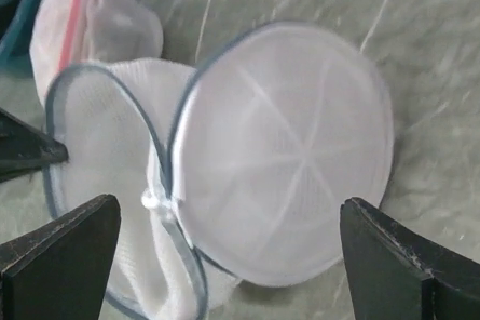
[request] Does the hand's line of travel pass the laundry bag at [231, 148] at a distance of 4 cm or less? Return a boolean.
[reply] false
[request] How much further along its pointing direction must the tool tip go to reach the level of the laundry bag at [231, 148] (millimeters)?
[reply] 81 mm
